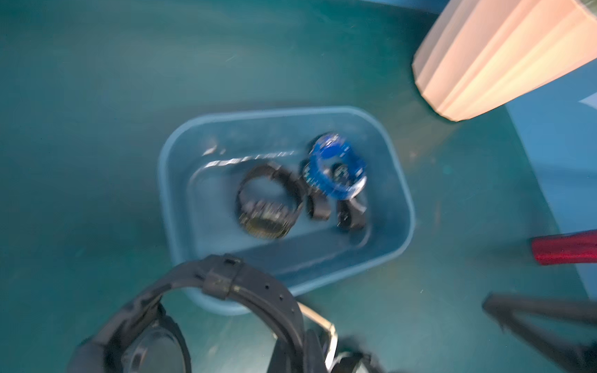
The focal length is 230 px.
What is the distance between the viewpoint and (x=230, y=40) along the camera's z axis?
317 millimetres

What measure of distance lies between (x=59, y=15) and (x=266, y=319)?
371 mm

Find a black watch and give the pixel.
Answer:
(224, 280)

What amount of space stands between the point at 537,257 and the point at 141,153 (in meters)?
0.612

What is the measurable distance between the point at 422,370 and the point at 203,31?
48.6 centimetres

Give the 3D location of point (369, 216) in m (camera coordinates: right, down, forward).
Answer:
(0.093, 0.038, 0.306)

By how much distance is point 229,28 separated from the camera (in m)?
0.323

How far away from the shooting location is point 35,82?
22.9 centimetres

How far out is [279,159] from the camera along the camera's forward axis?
11.30 inches

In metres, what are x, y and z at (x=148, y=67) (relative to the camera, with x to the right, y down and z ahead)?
(-0.173, -0.128, 0.271)

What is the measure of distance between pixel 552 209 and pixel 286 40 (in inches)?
22.48

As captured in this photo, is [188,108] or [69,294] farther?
[188,108]

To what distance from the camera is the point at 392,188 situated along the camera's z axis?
27.4 cm

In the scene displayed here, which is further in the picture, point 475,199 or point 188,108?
point 475,199

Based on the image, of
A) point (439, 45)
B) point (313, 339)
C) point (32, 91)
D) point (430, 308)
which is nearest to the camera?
point (313, 339)

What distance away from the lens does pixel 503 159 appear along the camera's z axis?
0.447 meters

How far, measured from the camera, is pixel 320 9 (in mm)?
390

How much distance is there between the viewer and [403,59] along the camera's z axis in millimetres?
423
